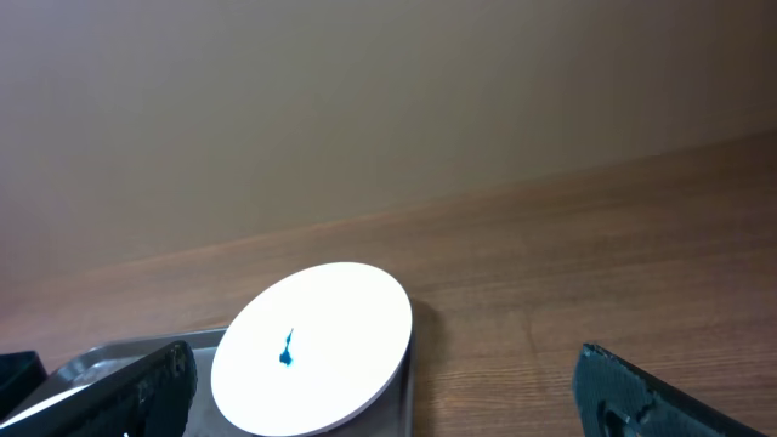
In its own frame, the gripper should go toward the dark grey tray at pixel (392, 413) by 0.5 cm right and 18.5 cm down.
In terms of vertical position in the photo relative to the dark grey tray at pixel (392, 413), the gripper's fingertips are further up.
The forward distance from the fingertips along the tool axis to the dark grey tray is 13.5 cm.
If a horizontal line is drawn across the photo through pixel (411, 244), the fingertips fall below it.
